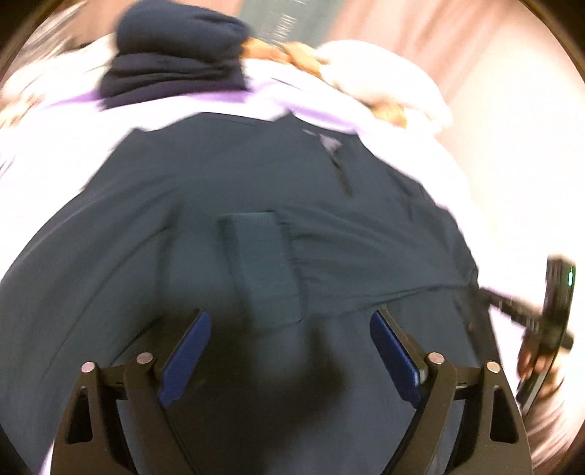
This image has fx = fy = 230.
What's the depth to the large dark navy garment @ [255, 190]?
Answer:
The large dark navy garment @ [255, 190] sits about 210 millimetres away.
From point [200, 290], how far is the large dark navy garment @ [255, 190]?
Answer:
Looks like 111 millimetres.
Find the depth of point [200, 290].
Answer:
Looks like 146 millimetres.
Which object lies further away from the lens, point [182, 78] or point [288, 375]?
Answer:
point [182, 78]
Let me know whether point [268, 442] is farther from the camera than 80 millimetres. Write 1 for yes and 0 for no.
Answer:
1
How far from the camera would you say point [274, 314] is?
Answer:
It's about 159 millimetres away.
Depth estimate for point [218, 368], please.
Answer:
Roughly 126 millimetres from the viewpoint.
Estimate how far from the lens point [221, 323] is.
Answer:
Roughly 143 millimetres from the viewpoint.
